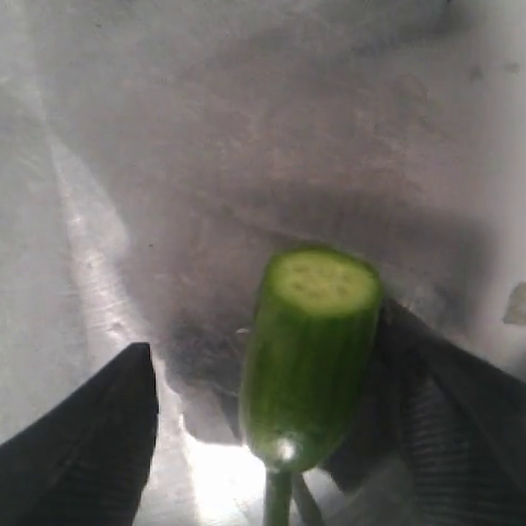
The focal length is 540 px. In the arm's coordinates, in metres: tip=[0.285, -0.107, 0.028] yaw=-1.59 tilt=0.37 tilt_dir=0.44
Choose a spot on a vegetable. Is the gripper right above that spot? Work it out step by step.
Vegetable: pixel (310, 350)
Spot straight below the gripper: (281, 382)
Error right in the picture ≈ 0.009 m
Error up in the picture ≈ 0.011 m
Picture right, in the arm's axes = (cos(yaw), sin(yaw)) = (cos(-1.59), sin(-1.59)) = (-0.019, -1.000)
Picture up, in the arm's axes = (-sin(yaw), cos(yaw)) = (1.000, -0.019)
Move = error right * picture right + error up * picture up = 0.009 * (-0.019, -1.000) + 0.011 * (1.000, -0.019) = (0.011, -0.009) m
New position = tip + move = (0.285, -0.107) + (0.011, -0.009) = (0.296, -0.116) m
Distance to move = sqrt(0.011^2 + (-0.009)^2) = 0.014 m
Lined up (within 0.02 m)? 0.014 < 0.02, so yes
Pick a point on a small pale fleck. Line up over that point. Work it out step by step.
Small pale fleck: pixel (522, 304)
Spot straight below the gripper: (281, 382)
Error right in the picture ≈ 0.051 m
Error up in the picture ≈ 0.018 m
Picture right, in the arm's axes = (cos(yaw), sin(yaw)) = (cos(-1.59), sin(-1.59)) = (-0.019, -1.000)
Picture up, in the arm's axes = (-sin(yaw), cos(yaw)) = (1.000, -0.019)
Move = error right * picture right + error up * picture up = 0.051 * (-0.019, -1.000) + 0.018 * (1.000, -0.019) = (0.017, -0.051) m
New position = tip + move = (0.285, -0.107) + (0.017, -0.051) = (0.302, -0.158) m
Distance to move = sqrt(0.017^2 + (-0.051)^2) = 0.054 m
Already lined up (within 0.02 m)? 0.054 >= 0.02, so no
